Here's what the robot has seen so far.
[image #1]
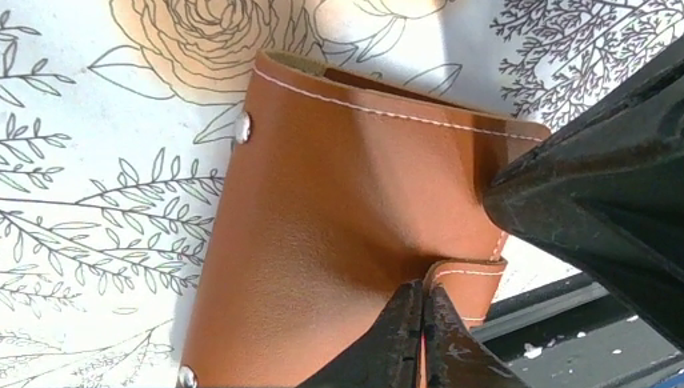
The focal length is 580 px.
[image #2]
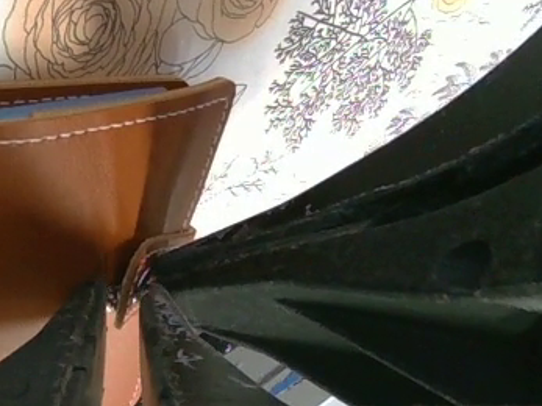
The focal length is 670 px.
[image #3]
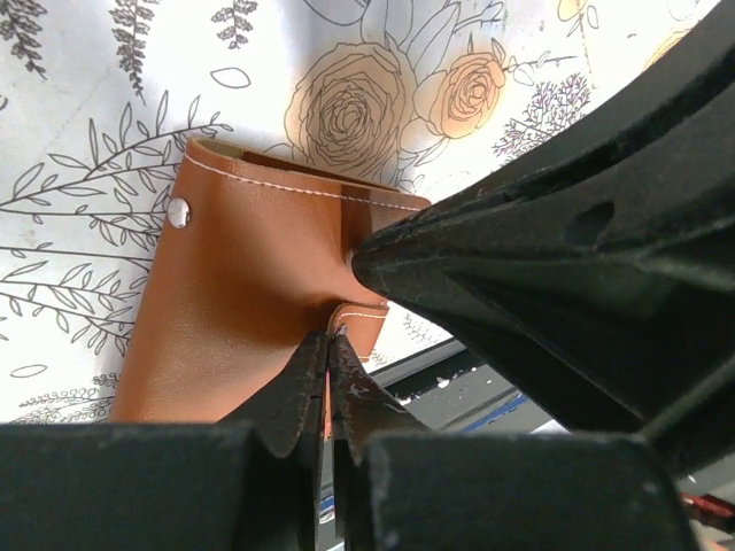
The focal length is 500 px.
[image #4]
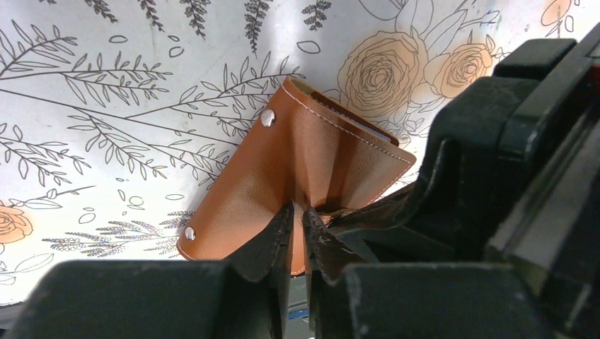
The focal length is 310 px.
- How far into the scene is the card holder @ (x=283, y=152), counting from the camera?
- around 12.3 cm
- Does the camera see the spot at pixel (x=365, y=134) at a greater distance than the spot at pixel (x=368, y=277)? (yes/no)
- yes
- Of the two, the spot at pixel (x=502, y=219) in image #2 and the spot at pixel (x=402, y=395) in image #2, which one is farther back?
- the spot at pixel (x=402, y=395) in image #2
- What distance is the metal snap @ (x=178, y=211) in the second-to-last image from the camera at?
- around 10.9 cm
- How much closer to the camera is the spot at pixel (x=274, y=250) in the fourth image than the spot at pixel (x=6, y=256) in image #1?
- 5.3 cm
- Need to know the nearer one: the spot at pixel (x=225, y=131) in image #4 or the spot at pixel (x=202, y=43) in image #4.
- the spot at pixel (x=202, y=43) in image #4
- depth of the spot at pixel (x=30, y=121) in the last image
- around 10.3 cm
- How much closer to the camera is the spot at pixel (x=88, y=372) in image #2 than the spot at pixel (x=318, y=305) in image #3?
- 5.1 cm
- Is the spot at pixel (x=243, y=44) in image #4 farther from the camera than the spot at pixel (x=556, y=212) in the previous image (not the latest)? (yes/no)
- yes
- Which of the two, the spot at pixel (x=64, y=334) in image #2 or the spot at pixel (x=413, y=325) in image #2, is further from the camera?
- the spot at pixel (x=413, y=325) in image #2
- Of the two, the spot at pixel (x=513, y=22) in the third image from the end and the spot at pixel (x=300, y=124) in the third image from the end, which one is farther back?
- the spot at pixel (x=513, y=22) in the third image from the end
